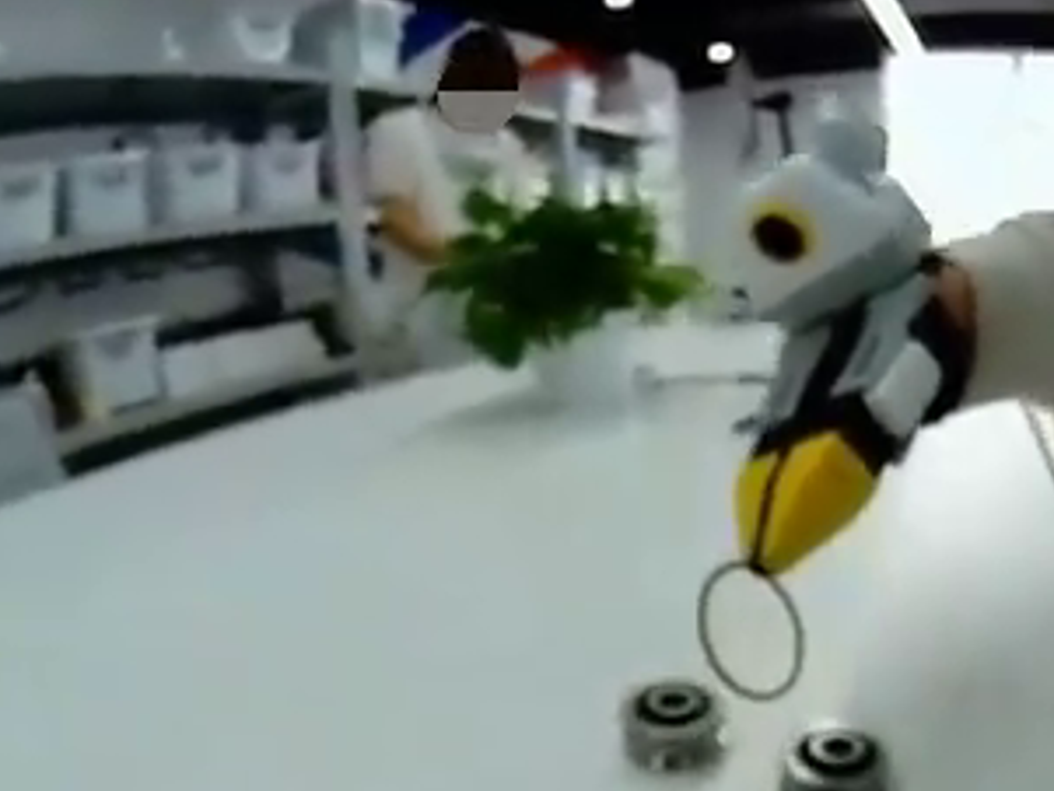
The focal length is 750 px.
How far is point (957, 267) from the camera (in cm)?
27.9
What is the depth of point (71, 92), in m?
1.59
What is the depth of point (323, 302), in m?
2.86
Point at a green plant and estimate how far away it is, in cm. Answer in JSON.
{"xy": [541, 271], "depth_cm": 87.9}
